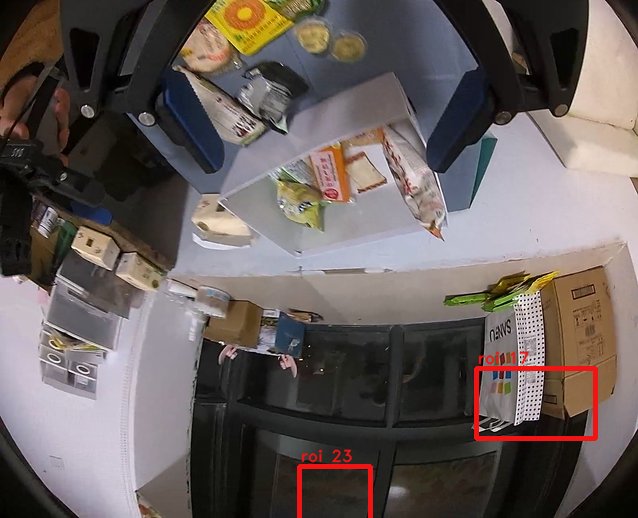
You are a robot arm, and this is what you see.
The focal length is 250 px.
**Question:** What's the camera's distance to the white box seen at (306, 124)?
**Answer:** The white box seen at (306, 124) sits about 28.5 cm away.

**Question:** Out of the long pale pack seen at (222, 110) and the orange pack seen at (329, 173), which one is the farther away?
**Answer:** The orange pack is the farther one.

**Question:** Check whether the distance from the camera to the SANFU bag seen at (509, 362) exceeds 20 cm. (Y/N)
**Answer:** Y

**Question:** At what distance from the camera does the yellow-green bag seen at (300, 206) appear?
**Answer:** The camera is 39.7 cm from the yellow-green bag seen at (300, 206).

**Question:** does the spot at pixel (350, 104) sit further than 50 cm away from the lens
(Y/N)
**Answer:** N

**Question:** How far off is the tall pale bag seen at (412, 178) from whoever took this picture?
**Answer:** It's roughly 28.7 cm from the lens.

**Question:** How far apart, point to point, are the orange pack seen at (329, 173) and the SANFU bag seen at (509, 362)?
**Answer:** Somewhere around 74.2 cm.

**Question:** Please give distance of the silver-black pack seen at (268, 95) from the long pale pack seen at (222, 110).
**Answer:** About 7.8 cm.

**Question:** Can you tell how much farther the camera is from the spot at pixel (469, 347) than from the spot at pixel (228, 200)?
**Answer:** The spot at pixel (469, 347) is farther by 43.7 cm.

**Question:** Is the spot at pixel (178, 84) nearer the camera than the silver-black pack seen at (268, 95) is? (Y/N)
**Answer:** Y

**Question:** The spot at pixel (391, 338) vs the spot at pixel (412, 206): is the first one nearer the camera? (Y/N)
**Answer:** N

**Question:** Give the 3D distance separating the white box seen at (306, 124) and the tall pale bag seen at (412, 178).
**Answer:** Around 15.0 cm, point to point.

